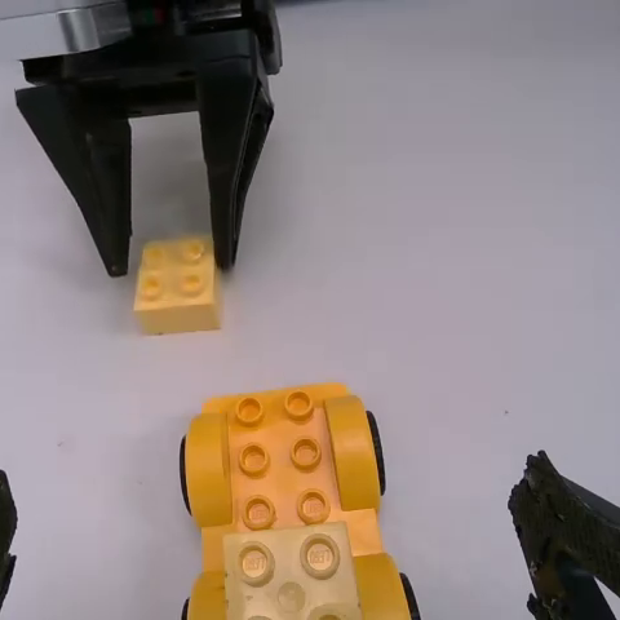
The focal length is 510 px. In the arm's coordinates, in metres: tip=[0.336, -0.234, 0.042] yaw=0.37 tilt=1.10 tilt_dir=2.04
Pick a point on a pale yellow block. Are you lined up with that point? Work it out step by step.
Pale yellow block: at (291, 581)
Spot straight below the gripper: (286, 542)
Offset right in the image ≈ 0.000 m
Offset up in the image ≈ -0.009 m
Image right, in the arm's axes = (cos(yaw), sin(yaw)) = (cos(0.37), sin(0.37)) = (0.932, 0.362)
Image up, in the arm's axes = (-sin(yaw), cos(yaw)) = (-0.362, 0.932)
Move = offset right × image right + offset up × image up = 0.000 × (0.932, 0.362) + (-0.009) × (-0.362, 0.932) = (0.003, -0.008) m
New position = tip + move = (0.336, -0.234) + (0.003, -0.008) = (0.339, -0.242) m
Length of the move = √(0.003² + (-0.008)²) = 0.009 m
Lined up (within 0.02 m)? 0.009 < 0.02, so yes
